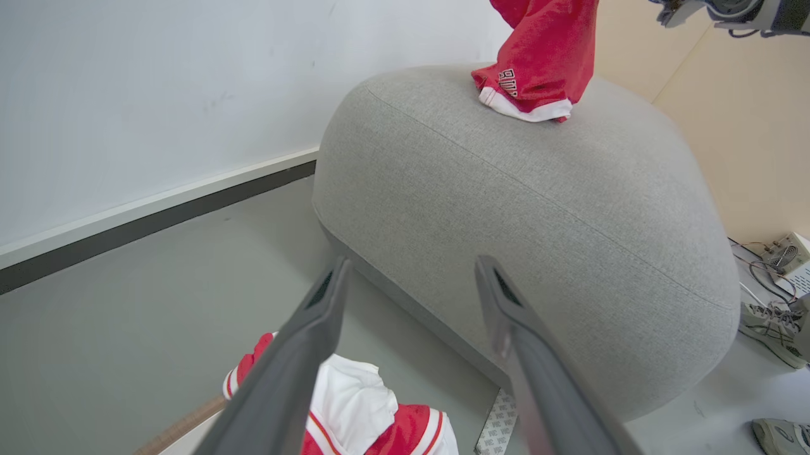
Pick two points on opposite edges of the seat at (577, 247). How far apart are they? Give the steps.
Real size ≈ 51.4 cm
Endpoints: (369, 79), (719, 361)
Size in the image = √((719 - 369)² + (361 - 79)²) = 449 px
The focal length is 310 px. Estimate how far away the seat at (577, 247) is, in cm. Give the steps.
Distance from the camera = focal length · real size / size in the image = 310 · 51.4 / 449 = 35.5 cm
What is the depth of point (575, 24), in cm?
33.1
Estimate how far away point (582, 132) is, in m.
0.404
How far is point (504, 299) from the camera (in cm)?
8.6
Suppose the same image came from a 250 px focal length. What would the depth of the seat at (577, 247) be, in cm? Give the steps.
Distance from the camera = focal length · real size / size in the image = 250 · 51.4 / 449 = 28.6 cm
